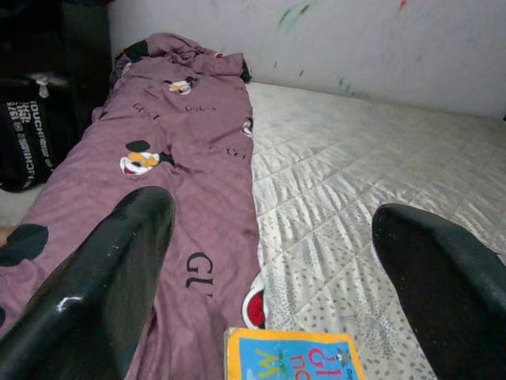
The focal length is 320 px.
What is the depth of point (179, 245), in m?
0.52
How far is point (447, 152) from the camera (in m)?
1.12
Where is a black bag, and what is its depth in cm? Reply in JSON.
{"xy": [37, 126], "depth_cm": 106.3}
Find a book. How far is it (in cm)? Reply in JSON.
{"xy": [257, 354], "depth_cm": 39.9}
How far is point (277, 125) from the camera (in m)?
1.04
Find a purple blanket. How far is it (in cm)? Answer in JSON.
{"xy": [171, 128], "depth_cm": 83.9}
